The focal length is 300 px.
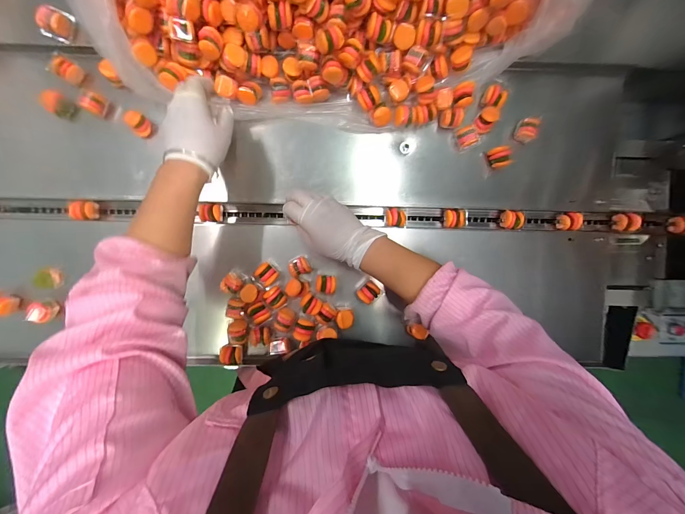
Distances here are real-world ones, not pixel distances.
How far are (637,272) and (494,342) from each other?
0.451 metres

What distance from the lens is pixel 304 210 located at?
42.2 cm

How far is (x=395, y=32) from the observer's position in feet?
1.390

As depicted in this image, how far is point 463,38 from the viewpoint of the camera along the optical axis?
439 millimetres

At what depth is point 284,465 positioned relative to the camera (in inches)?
9.45

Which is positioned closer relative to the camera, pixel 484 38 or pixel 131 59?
pixel 131 59

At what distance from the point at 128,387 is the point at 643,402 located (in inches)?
62.98

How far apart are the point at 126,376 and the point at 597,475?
0.363m

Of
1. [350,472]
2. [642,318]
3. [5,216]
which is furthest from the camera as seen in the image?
[642,318]

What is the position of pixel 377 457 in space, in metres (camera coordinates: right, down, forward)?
(0.027, 0.156, 0.234)

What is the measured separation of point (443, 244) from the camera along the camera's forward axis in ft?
3.667

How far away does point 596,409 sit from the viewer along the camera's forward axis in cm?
25.3

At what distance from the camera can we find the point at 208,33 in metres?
0.402

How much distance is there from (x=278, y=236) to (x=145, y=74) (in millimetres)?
283

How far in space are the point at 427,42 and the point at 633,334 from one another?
0.787 m

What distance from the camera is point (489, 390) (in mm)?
277

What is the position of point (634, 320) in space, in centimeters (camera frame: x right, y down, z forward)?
(67.5, 14.7, 69.7)

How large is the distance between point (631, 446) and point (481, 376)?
108 millimetres

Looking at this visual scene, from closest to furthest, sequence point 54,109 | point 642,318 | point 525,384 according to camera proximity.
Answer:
point 525,384 → point 54,109 → point 642,318

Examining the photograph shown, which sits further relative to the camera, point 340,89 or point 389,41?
point 340,89

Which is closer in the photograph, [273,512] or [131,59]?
[273,512]

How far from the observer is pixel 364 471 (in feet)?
0.711

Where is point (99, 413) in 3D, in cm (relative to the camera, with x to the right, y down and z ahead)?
(-19.2, 12.4, 23.8)
